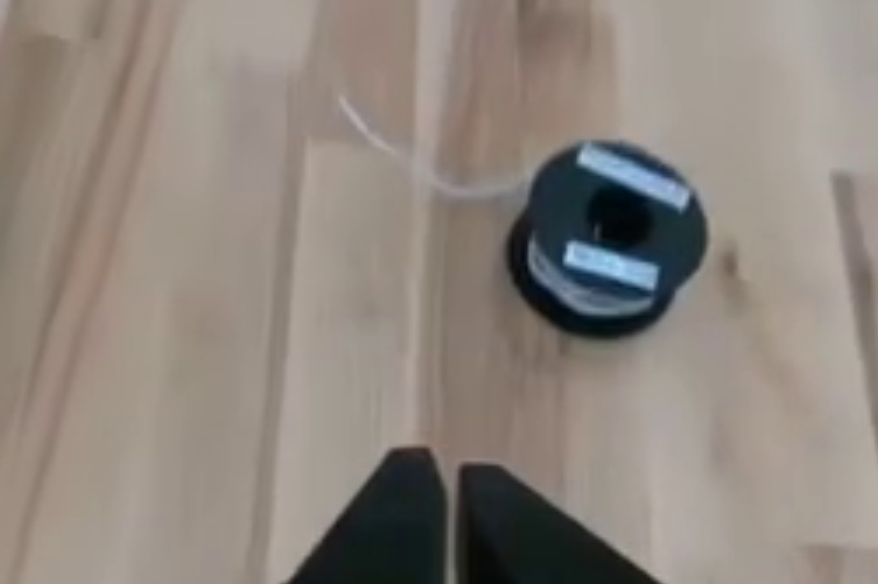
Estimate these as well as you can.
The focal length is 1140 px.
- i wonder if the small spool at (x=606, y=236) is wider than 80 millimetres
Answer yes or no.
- no
